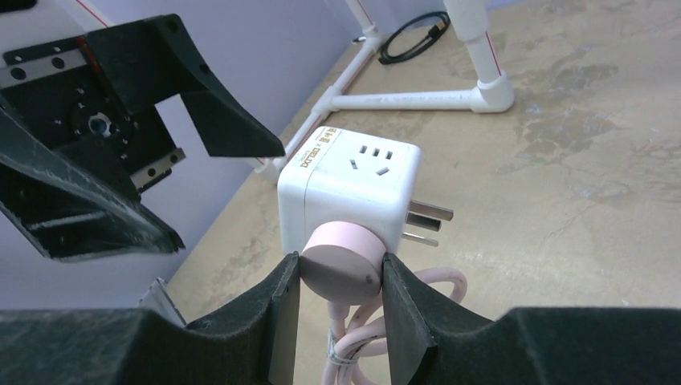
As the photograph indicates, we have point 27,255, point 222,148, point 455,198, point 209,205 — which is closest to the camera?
point 222,148

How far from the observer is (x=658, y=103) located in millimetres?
323

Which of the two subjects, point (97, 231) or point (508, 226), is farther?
point (508, 226)

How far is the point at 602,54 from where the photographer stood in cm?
39.5

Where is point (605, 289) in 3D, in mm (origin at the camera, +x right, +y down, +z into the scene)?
(197, 71, 263)

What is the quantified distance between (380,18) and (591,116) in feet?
1.776

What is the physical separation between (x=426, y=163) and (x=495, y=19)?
301 mm

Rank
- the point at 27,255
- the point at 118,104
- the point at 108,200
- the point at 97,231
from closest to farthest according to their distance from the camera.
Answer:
the point at 108,200
the point at 97,231
the point at 118,104
the point at 27,255

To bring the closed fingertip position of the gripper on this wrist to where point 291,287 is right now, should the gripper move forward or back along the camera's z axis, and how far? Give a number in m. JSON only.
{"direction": "back", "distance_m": 0.038}

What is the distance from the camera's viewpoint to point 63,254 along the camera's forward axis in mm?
184

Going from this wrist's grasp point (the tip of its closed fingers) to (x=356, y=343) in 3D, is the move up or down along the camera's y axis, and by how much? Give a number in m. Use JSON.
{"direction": "down", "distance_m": 0.039}

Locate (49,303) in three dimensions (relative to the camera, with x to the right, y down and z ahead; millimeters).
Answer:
(-518, 185, 599)

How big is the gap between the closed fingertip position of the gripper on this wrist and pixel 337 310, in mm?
25

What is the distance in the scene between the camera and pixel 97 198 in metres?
0.157

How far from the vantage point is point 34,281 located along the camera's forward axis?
581 millimetres

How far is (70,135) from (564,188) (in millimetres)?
390

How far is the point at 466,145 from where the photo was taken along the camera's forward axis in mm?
435

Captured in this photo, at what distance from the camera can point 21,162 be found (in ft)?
0.492

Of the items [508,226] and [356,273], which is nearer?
[356,273]

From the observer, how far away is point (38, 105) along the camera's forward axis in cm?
18.8

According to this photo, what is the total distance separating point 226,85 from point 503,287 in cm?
64.8

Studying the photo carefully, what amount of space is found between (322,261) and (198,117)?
163 mm

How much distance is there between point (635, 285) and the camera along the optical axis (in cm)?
25.3

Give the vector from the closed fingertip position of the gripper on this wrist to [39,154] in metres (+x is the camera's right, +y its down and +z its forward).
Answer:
(-0.137, -0.046, 0.007)

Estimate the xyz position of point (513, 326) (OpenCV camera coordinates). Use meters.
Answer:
(0.019, 0.015, 0.039)

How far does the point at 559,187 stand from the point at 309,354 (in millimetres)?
313
